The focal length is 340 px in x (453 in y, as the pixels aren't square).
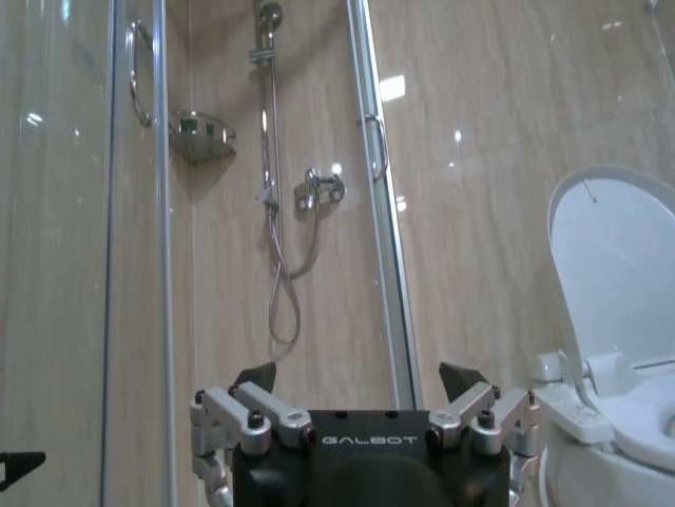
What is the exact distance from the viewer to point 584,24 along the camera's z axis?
135.8 cm

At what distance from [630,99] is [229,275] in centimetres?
162.0

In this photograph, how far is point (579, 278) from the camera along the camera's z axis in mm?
923

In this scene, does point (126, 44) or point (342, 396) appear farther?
point (342, 396)

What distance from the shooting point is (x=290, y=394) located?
127.1 centimetres

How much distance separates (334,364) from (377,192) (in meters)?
0.55

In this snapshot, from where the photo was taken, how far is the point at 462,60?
1.41 m

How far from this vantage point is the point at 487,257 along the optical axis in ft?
4.13

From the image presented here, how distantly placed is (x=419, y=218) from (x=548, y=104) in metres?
0.60

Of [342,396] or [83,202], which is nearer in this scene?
[83,202]

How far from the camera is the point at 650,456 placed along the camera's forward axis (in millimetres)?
658

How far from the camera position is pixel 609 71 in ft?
4.31

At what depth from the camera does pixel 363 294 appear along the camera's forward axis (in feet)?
4.28

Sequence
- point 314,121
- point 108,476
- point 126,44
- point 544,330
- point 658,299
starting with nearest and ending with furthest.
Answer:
point 108,476 → point 126,44 → point 658,299 → point 544,330 → point 314,121

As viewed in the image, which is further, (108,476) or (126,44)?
(126,44)

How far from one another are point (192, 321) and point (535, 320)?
129.3cm

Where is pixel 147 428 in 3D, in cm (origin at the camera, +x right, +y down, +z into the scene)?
(-59.3, 40.7, 104.8)

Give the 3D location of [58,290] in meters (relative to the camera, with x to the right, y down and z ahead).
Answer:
(-0.686, 0.072, 0.834)

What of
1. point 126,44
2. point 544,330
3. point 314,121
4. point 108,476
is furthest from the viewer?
point 314,121

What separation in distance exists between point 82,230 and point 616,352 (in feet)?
4.68

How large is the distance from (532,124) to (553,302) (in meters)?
0.52

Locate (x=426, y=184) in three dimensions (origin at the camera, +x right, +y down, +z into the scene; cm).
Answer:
(34.0, -20.1, 134.9)

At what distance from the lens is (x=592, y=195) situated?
1.02m
